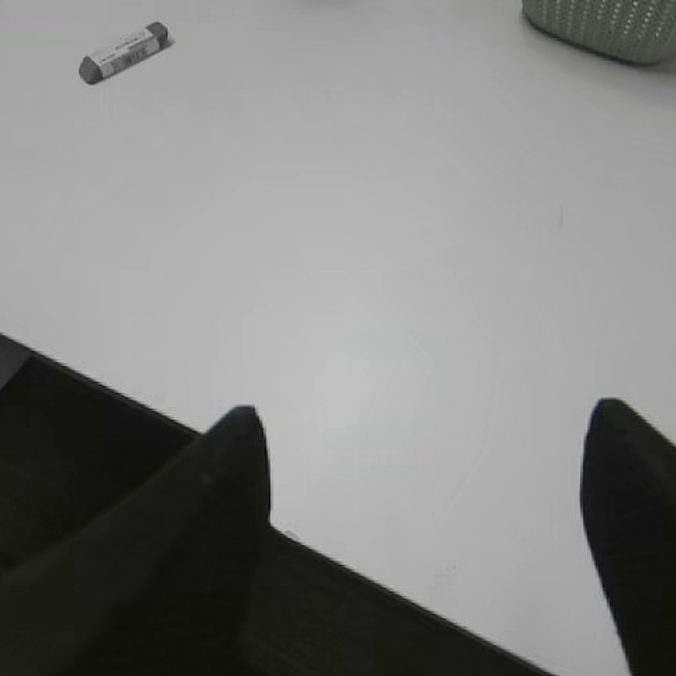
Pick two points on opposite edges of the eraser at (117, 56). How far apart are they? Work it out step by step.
Physical size ≈ 6.6 cm
Edges: (80, 76), (167, 30)
Size in pixels = √((167 - 80)² + (76 - 30)²) = 98 px
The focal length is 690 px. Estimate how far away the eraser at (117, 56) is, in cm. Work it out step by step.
Depth = focal length × physical size / size in pixels = 690 × 6.6 / 98 = 46.5 cm
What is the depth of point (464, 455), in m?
0.347
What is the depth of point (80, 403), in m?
1.122
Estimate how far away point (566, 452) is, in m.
0.349
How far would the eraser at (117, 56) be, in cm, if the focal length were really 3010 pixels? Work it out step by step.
Depth = focal length × physical size / size in pixels = 3010 × 6.6 / 98 = 202.7 cm
